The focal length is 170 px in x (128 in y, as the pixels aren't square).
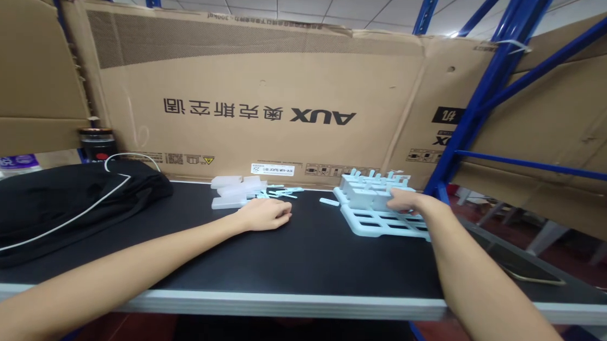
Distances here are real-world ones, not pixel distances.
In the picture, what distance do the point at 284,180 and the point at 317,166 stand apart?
0.13 metres

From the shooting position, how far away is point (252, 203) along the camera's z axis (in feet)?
1.22

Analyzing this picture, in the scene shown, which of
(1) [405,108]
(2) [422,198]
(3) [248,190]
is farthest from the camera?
(1) [405,108]

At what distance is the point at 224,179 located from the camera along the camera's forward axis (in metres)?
0.53

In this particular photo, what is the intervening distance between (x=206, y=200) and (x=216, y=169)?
13.3 cm

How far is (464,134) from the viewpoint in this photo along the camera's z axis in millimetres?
595

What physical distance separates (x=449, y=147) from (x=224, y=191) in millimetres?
729

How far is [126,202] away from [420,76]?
855mm

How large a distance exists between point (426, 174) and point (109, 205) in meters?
0.91

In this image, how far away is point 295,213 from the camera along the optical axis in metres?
0.45

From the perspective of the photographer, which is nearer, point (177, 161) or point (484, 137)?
point (177, 161)

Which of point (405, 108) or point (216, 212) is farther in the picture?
point (405, 108)

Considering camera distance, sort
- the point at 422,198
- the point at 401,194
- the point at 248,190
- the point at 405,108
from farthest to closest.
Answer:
the point at 405,108 > the point at 248,190 > the point at 401,194 > the point at 422,198

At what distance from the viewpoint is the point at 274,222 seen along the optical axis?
1.206ft

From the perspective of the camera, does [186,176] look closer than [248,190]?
No

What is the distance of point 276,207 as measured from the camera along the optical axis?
0.38m

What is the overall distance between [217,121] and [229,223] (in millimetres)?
376

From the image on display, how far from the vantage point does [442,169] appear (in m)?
0.66

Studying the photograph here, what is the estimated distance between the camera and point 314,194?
0.59 metres

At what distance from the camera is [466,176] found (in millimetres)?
651

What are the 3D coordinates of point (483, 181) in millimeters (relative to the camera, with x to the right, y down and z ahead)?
(542, 40, 625)

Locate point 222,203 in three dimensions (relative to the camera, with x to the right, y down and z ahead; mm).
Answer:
(-208, 112, 425)

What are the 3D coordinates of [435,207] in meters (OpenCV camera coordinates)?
(0.233, 0.087, 0.358)
